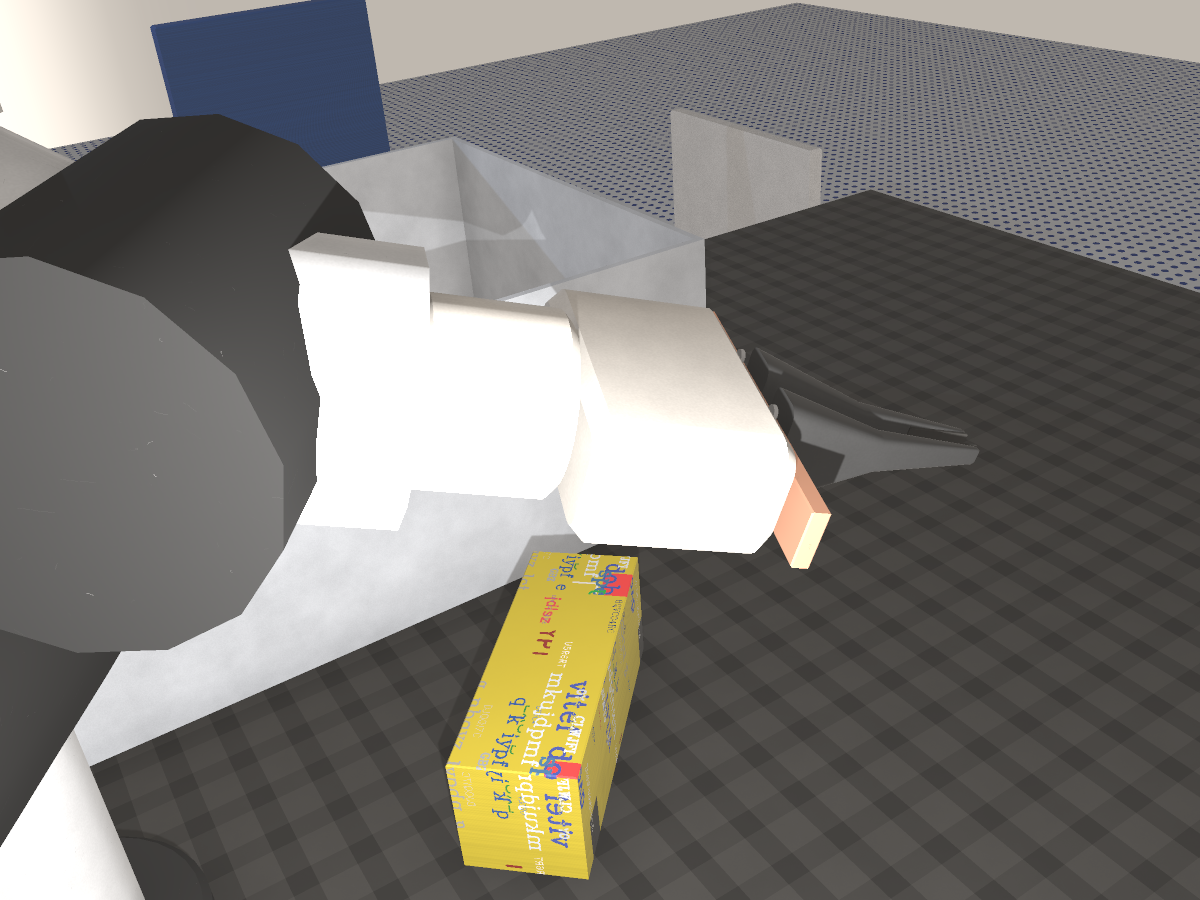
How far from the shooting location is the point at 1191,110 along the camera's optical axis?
3.991 m

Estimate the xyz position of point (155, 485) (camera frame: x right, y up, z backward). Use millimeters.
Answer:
(-103, -8, -260)

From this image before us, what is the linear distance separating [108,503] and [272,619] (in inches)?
19.36

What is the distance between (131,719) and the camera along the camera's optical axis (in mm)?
706

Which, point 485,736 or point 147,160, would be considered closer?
point 147,160

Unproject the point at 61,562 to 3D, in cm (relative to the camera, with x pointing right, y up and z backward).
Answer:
(-13.1, -2.7, -27.3)

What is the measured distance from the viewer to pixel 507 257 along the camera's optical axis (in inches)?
42.63

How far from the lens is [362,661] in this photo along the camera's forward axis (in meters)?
0.771

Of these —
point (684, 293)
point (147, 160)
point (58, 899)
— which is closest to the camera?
point (147, 160)

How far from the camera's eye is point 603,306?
0.361m

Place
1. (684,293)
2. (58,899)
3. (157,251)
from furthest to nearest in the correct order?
(684,293) > (58,899) > (157,251)

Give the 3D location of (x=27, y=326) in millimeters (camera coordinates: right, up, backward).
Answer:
(-123, 26, -241)

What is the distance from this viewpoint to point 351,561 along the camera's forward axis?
0.751 meters

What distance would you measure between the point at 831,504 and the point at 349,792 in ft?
1.427

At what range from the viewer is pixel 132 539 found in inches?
10.57

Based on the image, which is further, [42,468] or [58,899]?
[58,899]

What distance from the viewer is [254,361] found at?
254 millimetres

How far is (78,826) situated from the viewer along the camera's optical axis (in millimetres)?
494

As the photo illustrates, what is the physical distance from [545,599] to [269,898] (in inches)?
8.88

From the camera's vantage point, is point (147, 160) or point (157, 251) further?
point (147, 160)

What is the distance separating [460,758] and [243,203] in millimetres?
368

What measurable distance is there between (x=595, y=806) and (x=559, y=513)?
0.881 ft

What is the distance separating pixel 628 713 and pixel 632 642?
4.4cm
